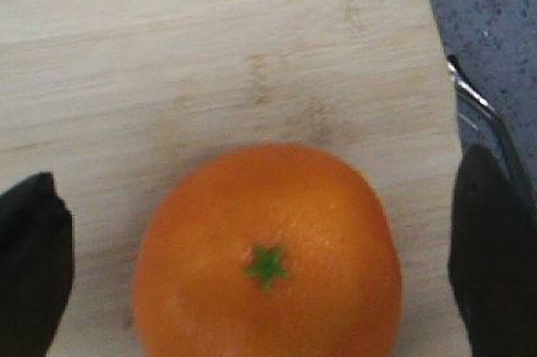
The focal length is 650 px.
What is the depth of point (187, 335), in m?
0.16
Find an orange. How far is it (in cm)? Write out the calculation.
Position in the image: (267, 279)
Edge pixels: (132, 287), (400, 287)
Size in the image = 400 - 132 = 268 px
True size ≈ 7.1 cm
Distance = focal length · true size / size in the image = 650 · 7.1 / 268 = 17.2 cm
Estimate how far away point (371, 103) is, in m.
0.24
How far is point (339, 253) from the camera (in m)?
0.16
